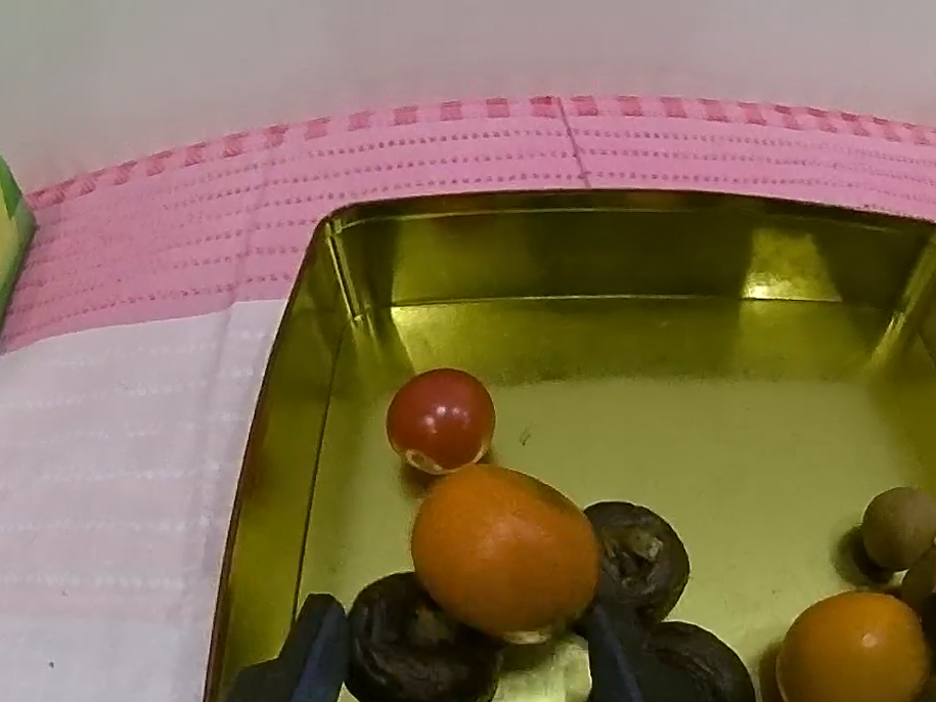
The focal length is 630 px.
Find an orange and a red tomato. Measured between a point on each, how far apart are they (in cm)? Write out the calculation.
Orange: at (505, 551), depth ≈ 11.8 cm
Red tomato: at (442, 418), depth ≈ 17.5 cm
Difference in the image plane ≈ 3.1 cm
Depth difference = 17.5 - 11.8 = 5.7 cm
Distance = √(difference in the image plane² + depth difference²) = √(3.1² + 5.7²) = 6.5 cm
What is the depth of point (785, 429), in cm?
19.2
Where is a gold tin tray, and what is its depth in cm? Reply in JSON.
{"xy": [667, 247], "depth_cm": 20.7}
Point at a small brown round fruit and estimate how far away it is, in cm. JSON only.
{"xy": [899, 530], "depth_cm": 14.7}
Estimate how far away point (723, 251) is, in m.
0.206
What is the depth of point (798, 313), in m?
0.220
